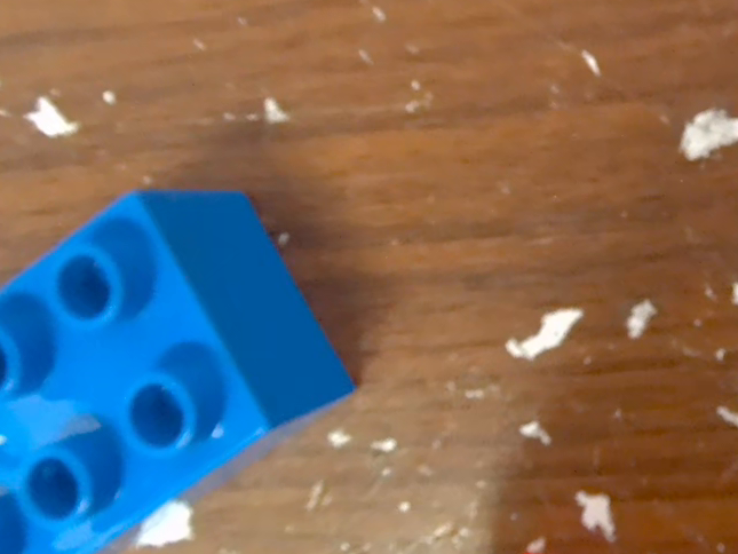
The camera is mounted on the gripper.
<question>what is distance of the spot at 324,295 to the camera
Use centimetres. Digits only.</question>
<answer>12.0</answer>
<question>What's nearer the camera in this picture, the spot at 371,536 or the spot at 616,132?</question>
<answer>spot at 616,132</answer>
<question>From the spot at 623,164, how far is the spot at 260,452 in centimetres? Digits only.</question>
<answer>6.5</answer>
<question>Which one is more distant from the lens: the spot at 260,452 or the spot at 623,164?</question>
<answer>spot at 260,452</answer>
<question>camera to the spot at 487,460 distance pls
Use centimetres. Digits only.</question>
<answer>11.0</answer>
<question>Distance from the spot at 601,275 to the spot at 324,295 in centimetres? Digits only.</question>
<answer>4.0</answer>
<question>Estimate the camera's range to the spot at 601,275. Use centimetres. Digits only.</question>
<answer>10.0</answer>
